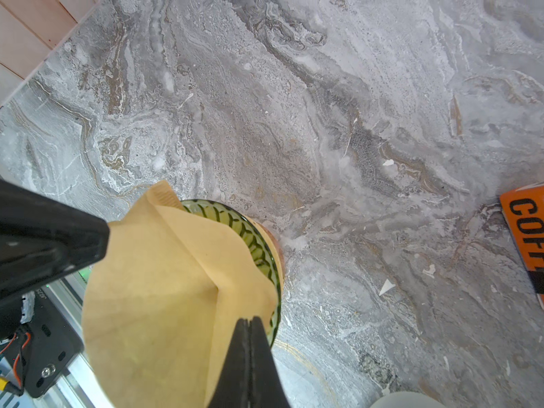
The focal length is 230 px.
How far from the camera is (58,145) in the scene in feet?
0.963

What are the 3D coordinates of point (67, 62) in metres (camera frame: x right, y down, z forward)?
(-0.317, -0.205, 0.316)

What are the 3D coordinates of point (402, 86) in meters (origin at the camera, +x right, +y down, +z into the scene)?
(0.161, -0.139, 0.303)

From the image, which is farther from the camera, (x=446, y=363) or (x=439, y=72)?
(x=439, y=72)

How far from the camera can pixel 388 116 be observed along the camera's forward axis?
29.6cm

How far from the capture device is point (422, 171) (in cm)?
28.4

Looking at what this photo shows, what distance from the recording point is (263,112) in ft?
0.980

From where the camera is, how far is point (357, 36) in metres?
0.316

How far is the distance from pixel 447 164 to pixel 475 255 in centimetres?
9.7

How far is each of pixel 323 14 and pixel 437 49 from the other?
0.152 m

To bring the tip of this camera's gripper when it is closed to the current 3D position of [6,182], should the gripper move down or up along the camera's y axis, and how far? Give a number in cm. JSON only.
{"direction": "up", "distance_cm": 5.5}

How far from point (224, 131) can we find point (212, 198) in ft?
0.280

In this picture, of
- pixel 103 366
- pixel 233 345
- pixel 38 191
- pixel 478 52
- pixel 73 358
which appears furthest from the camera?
pixel 478 52

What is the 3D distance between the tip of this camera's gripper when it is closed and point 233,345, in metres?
0.019

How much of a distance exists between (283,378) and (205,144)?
0.273 m

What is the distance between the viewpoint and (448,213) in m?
0.276

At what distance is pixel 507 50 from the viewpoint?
309 millimetres

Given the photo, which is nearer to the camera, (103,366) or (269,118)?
(103,366)

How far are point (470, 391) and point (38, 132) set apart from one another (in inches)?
23.61

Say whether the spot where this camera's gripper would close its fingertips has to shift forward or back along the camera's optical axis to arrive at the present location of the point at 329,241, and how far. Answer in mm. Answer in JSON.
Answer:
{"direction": "forward", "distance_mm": 177}

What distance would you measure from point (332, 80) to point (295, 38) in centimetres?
7.9

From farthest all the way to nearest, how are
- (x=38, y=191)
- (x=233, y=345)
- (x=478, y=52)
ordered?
(x=478, y=52) > (x=38, y=191) > (x=233, y=345)

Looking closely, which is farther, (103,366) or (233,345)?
(103,366)

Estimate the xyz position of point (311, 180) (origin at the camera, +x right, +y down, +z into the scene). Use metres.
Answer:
(0.046, -0.028, 0.283)

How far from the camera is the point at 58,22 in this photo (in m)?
0.360

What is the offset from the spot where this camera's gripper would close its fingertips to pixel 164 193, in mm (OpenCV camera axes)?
(-40, -53, 9)

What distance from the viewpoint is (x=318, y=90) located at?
11.93 inches
